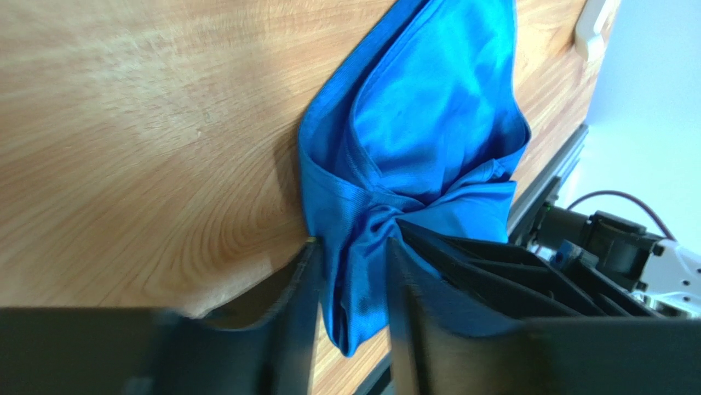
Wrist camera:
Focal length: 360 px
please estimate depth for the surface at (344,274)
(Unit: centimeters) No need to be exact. 15 cm
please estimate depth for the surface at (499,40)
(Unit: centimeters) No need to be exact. 22 cm
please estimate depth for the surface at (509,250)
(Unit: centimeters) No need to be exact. 19 cm
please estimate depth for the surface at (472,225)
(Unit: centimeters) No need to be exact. 21 cm
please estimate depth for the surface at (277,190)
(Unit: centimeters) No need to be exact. 13 cm
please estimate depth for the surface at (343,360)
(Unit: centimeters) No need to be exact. 22 cm
